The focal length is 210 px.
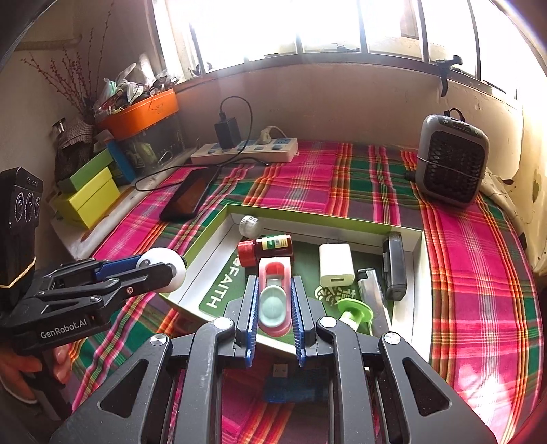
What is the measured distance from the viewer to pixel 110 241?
1.060 ft

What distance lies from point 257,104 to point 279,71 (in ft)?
0.34

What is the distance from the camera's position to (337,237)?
0.23 metres

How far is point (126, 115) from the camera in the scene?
1.235 feet

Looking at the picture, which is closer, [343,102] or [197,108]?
[343,102]

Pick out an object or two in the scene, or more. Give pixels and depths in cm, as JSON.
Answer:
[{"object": "tray", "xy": [419, 270], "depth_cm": 17.1}]

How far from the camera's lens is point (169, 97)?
1.505 feet

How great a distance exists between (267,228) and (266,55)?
0.42 meters

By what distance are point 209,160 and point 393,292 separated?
1.478ft

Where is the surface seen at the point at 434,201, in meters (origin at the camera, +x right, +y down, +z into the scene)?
(0.259, -0.044, 0.259)

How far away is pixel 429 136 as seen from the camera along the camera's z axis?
0.698ft

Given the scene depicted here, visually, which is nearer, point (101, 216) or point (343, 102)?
point (343, 102)

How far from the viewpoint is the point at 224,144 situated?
1.472ft

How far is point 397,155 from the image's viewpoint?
373 millimetres

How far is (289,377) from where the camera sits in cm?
13.4

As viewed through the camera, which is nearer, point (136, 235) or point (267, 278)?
point (267, 278)

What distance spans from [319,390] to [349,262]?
0.391 ft

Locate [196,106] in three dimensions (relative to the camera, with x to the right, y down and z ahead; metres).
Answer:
(-0.218, -0.357, 0.506)
